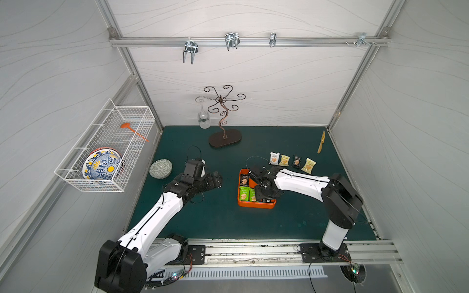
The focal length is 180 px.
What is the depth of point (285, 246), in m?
0.782
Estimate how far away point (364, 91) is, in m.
0.948
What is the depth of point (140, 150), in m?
0.706
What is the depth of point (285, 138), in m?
1.171
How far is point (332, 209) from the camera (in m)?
0.476
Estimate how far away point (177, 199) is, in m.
0.540
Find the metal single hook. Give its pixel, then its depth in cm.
(272, 41), 79.8 cm
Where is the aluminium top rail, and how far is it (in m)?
(113, 42), 0.789 m
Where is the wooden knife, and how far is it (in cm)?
(319, 149), 111.8 cm
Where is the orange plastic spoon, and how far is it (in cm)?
(126, 125), 79.4 cm
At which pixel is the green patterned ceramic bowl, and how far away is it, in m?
(160, 169), 1.002 m
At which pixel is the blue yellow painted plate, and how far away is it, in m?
(103, 163), 0.633 m
